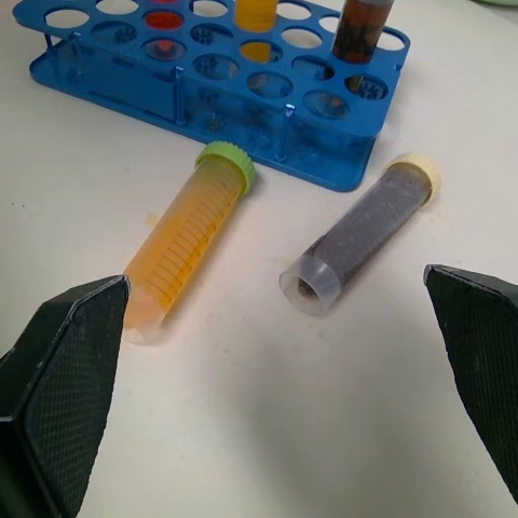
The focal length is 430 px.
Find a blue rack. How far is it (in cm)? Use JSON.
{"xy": [305, 112], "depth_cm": 24.8}
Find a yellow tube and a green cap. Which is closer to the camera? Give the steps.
Yellow tube: at (169, 258), depth ~ 20.8 cm
Green cap: at (225, 150), depth ~ 24.1 cm
Compare the depths: 20.8 < 24.1
Closer: yellow tube
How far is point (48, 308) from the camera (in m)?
0.074
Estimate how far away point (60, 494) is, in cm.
6.3
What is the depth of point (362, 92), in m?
0.279
